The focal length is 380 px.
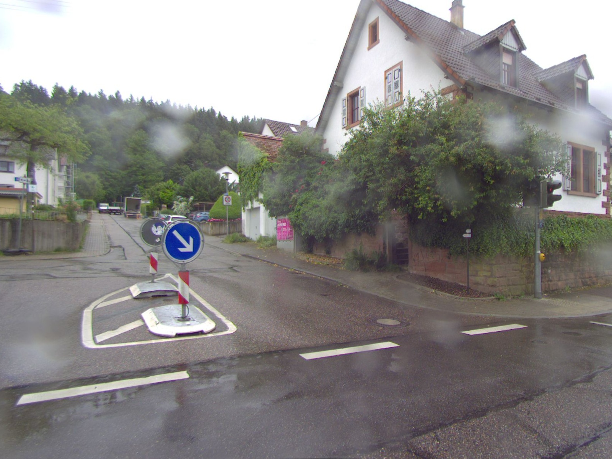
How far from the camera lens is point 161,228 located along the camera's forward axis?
591 cm

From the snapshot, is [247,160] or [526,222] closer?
[526,222]

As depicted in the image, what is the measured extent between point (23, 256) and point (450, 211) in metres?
14.9

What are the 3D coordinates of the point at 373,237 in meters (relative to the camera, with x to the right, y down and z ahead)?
(2.40, 0.26, 13.32)

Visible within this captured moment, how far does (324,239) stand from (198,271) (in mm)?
10379

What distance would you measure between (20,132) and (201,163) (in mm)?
20279

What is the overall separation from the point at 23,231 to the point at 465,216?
16.6m

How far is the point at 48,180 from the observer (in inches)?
1990

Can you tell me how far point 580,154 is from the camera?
1617 cm

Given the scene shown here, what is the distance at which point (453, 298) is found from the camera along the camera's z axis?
29.2 feet

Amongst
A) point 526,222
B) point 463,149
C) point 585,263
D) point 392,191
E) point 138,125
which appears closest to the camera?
point 138,125

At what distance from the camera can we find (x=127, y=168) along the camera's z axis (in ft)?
19.0

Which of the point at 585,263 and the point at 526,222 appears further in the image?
the point at 585,263

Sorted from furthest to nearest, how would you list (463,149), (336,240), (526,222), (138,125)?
(336,240) > (526,222) > (463,149) > (138,125)

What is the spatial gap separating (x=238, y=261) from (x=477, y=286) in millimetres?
6700

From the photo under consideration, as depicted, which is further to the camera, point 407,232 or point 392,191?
point 407,232

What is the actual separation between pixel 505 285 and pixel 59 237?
17.9m

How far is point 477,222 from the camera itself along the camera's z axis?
9662mm

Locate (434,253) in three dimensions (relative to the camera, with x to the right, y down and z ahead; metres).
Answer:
(3.82, 0.68, 11.00)

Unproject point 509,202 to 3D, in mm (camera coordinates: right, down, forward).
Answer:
(6061, -773, 10917)

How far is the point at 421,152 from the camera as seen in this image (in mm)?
9920

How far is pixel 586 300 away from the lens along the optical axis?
902 cm

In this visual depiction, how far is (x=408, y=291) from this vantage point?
9.46 m
